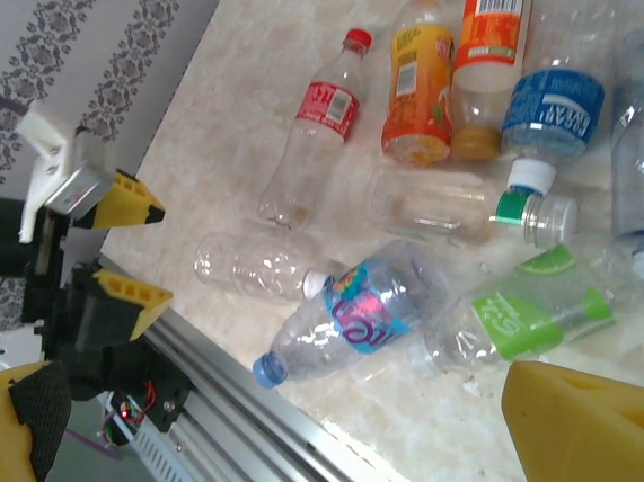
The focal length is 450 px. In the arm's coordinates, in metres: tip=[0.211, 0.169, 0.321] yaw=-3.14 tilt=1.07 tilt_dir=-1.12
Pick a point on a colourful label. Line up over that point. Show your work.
Colourful label: at (356, 319)
Going straight down, the gripper lands at: (550, 418)
Offset right in the picture ≈ -0.110 m
Offset up in the picture ≈ 0.074 m
Picture right, in the arm's axes = (cos(yaw), sin(yaw)) = (cos(-3.14), sin(-3.14)) = (-1.000, -0.002)
Picture up, in the arm's axes = (-sin(yaw), cos(yaw)) = (0.002, -1.000)
Move = offset right * picture right + offset up * picture up = -0.110 * (-1.000, -0.002) + 0.074 * (0.002, -1.000) = (0.110, -0.074) m
Goal = tip + move = (0.211, 0.169) + (0.110, -0.074) = (0.321, 0.095) m
Length of the move = sqrt(0.110^2 + (-0.074)^2) = 0.133 m
Lined up to begin with (within 0.02 m)? 0.133 >= 0.02, so no
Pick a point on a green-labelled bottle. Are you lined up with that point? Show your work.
Green-labelled bottle: at (531, 313)
Going straight down, the gripper lands at: (550, 418)
Offset right in the picture ≈ 0.013 m, after correcting for the viewing angle (in raw pixels, the point is left of the landing spot)
Offset up in the picture ≈ 0.061 m
Picture right, in the arm's axes = (cos(yaw), sin(yaw)) = (cos(-3.14), sin(-3.14)) = (-1.000, -0.002)
Picture up, in the arm's axes = (-sin(yaw), cos(yaw)) = (0.002, -1.000)
Move = offset right * picture right + offset up * picture up = 0.013 * (-1.000, -0.002) + 0.061 * (0.002, -1.000) = (-0.013, -0.061) m
Goal = tip + move = (0.211, 0.169) + (-0.013, -0.061) = (0.198, 0.108) m
Length of the move = sqrt((-0.013)^2 + (-0.061)^2) = 0.062 m
Lined up (within 0.02 m)? 0.062 >= 0.02, so no
